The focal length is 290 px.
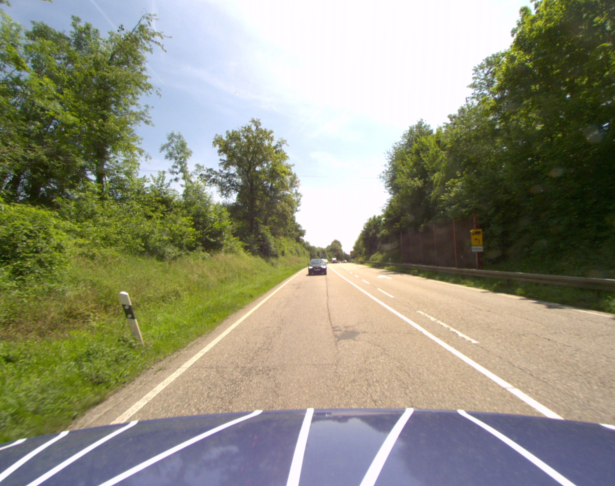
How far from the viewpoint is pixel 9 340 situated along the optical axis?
17.5ft

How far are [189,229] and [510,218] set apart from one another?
19.8 metres

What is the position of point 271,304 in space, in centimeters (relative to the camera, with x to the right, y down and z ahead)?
(-135, 232, 1087)

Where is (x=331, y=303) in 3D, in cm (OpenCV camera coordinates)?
(84, 215, 1021)

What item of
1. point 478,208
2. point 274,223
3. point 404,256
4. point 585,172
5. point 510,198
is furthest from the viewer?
point 274,223

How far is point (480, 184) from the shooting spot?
1977cm

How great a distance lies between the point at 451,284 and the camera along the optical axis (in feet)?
49.0

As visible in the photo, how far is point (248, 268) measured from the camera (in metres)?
22.9

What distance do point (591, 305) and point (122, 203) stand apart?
21.0 metres

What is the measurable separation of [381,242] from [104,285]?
2583 inches

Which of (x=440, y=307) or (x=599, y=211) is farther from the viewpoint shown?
(x=599, y=211)

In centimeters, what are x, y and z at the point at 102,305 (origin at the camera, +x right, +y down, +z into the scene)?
(-552, 170, 791)

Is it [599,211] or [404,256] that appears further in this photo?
[404,256]

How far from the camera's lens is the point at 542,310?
7.99 m

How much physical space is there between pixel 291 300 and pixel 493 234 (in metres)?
13.1

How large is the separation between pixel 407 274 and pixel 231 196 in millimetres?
25944

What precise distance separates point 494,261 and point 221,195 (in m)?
31.3

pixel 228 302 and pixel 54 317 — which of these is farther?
pixel 228 302

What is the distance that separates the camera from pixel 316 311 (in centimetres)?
891

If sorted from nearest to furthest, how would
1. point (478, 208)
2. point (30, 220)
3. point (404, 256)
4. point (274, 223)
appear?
point (30, 220) → point (478, 208) → point (404, 256) → point (274, 223)

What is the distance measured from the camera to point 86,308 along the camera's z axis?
719cm

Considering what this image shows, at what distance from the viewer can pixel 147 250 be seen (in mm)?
14186

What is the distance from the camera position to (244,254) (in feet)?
98.8
